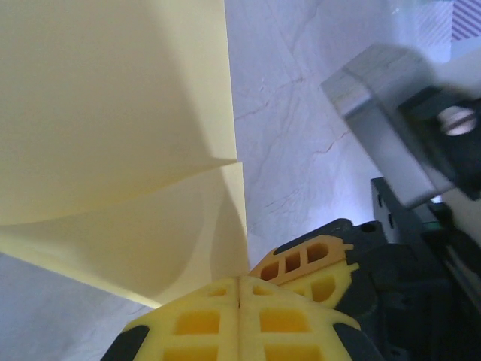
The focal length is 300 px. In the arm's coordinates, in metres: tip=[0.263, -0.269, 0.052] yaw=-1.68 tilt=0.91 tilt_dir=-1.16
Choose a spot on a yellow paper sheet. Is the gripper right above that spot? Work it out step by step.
Yellow paper sheet: pixel (155, 246)
Going straight down, the gripper lands at: (177, 270)
Offset right in the image ≈ -0.009 m
Offset up in the image ≈ 0.012 m
Image right, in the arm's axes = (cos(yaw), sin(yaw)) = (cos(-1.68), sin(-1.68)) = (-0.109, -0.994)
Image up, in the arm's axes = (-sin(yaw), cos(yaw)) = (0.994, -0.109)
Move = offset right * image right + offset up * image up = -0.009 * (-0.109, -0.994) + 0.012 * (0.994, -0.109) = (0.013, 0.008) m
Goal = tip + move = (0.263, -0.269) + (0.013, 0.008) = (0.276, -0.261) m
Distance to move = sqrt(0.013^2 + 0.008^2) = 0.015 m
Lined up (within 0.02 m)? 0.015 < 0.02, so yes
